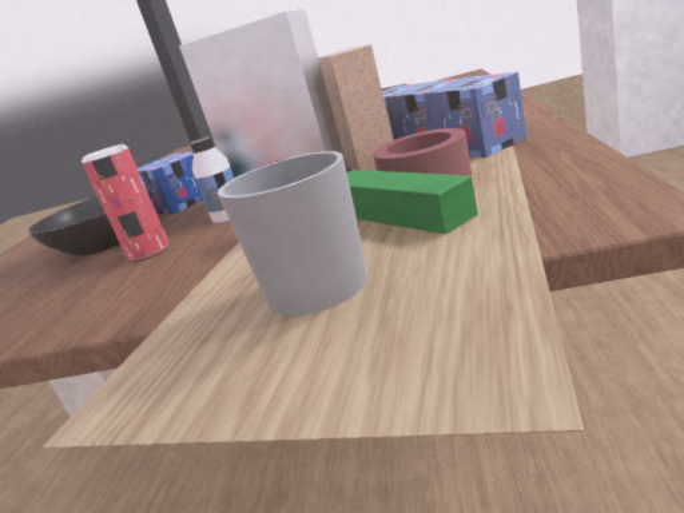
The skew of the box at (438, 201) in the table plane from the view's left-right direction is 52 degrees.
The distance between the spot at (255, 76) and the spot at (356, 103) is 5 inches.
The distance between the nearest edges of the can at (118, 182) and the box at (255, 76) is 5 inches.
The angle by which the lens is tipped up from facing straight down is 68 degrees.
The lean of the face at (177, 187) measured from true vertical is 0 degrees.
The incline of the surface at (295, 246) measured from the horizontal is 87 degrees.
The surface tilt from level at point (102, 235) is 51 degrees.
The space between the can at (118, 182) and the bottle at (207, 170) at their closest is 3 inches.
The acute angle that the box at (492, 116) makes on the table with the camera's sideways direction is 57 degrees.
